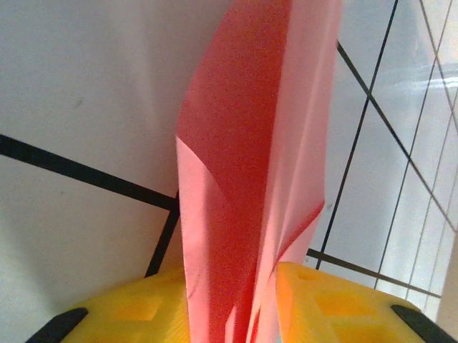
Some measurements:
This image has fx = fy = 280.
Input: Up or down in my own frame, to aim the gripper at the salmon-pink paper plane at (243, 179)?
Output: Up.
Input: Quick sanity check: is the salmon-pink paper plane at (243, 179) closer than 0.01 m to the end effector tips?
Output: No.
